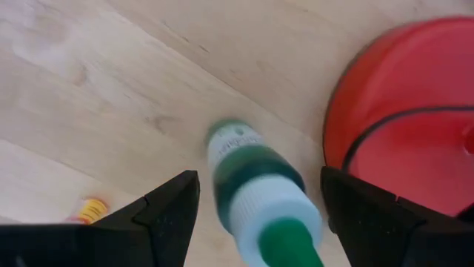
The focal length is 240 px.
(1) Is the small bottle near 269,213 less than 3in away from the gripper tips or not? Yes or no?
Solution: yes
